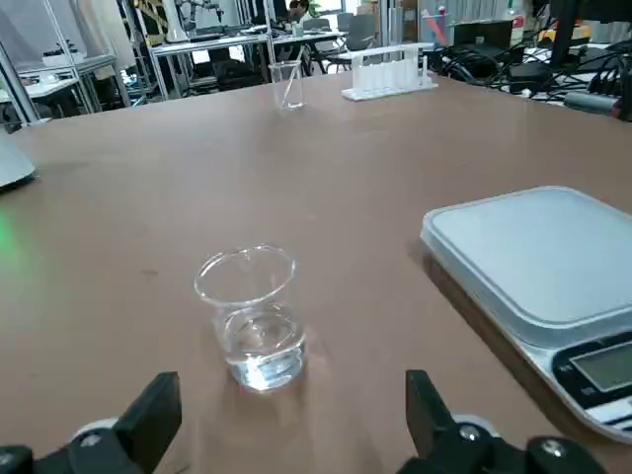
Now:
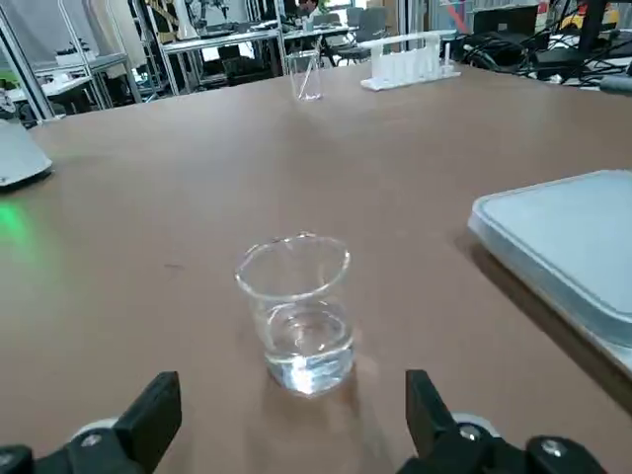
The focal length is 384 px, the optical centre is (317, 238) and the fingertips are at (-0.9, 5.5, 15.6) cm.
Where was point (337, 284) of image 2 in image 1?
[285, 291]
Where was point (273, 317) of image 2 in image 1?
[230, 322]
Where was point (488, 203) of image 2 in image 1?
[439, 216]
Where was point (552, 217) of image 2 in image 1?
[493, 231]
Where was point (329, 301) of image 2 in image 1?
[281, 306]
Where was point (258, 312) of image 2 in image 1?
[216, 318]
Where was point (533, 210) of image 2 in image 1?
[479, 224]
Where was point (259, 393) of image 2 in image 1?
[218, 392]
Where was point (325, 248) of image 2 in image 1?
[277, 258]
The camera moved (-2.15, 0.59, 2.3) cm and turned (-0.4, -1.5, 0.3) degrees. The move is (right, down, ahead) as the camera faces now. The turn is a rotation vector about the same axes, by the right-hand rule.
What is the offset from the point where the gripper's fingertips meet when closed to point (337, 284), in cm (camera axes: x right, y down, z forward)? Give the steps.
Same point in image 1: (285, 291)
Lens distortion: small
Without the rotation = (285, 291) rotated by (0.4, 1.5, -0.3) degrees = (295, 288)
Shift in x = 295 - 337 = -42 px
Pixels from centre = 295 - 317 = -22 px
Depth = (focal length × move right - pixels from centre × move ahead) / shift = (384 × (-2.15) - (-22) × 2.3) / (-42) = (-825.6 - (-50.6)) / (-42) = -775 / (-42) = 18.5 cm
Right of the camera = (x - centre x) × depth / focal length = (337 - 317) × 18.5 / 384 = 1.0 cm
Down from the camera = (y - centre y) × depth / focal length = (284 - 238) × 18.5 / 384 = 2.2 cm
From the fingertips = (right, down, depth) - fingertips = (1.0, 2.2, 18.5) - (-0.9, 5.5, 15.6) = (1.9, -3.3, 2.9) cm
Between the fingers? no
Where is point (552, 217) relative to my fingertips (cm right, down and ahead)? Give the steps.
Same point in image 1: (493, 231)
Lens distortion: small
Without the rotation = (493, 231) rotated by (0.4, 1.5, -0.3) degrees = (505, 227)
Shift in x = 505 - 552 = -47 px
Pixels from centre = 505 - 317 = 188 px
Depth = (focal length × move right - pixels from centre × move ahead) / shift = (384 × (-2.15) - 188 × 2.3) / (-47) = (-825.6 - 432.4) / (-47) = -1258 / (-47) = 26.8 cm
Right of the camera ≈ 16.6 cm
Down from the camera ≈ -1.5 cm
From the fingertips = (right, down, depth) - fingertips = (16.6, -1.5, 26.8) - (-0.9, 5.5, 15.6) = (17.5, -7.0, 11.2) cm
Between the fingers? no
